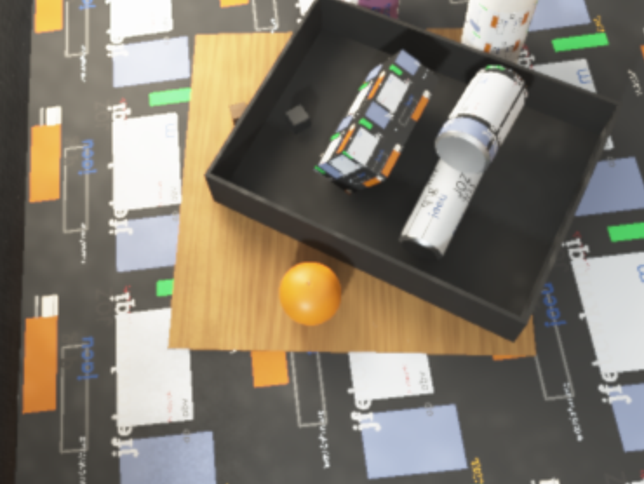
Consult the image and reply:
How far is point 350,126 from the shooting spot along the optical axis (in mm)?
946

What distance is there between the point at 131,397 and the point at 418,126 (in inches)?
19.38

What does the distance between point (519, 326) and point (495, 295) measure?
8.0 cm

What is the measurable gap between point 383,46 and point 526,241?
0.32 m

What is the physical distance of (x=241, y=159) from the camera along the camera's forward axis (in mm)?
1023

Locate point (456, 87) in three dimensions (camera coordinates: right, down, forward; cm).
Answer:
(17.7, -20.2, 105.6)

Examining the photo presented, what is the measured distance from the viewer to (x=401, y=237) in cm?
94.5

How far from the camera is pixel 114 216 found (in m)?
1.01

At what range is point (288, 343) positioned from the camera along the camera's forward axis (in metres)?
0.94

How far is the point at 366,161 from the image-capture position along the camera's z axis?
0.91 metres

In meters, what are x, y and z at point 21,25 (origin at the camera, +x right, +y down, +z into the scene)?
(-0.439, -0.317, 1.127)

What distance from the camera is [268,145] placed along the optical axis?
103.4cm

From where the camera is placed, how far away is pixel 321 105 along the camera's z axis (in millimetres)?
1053

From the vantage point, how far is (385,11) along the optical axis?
103.7cm

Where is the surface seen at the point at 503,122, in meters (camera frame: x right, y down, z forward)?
(0.206, -0.136, 0.918)
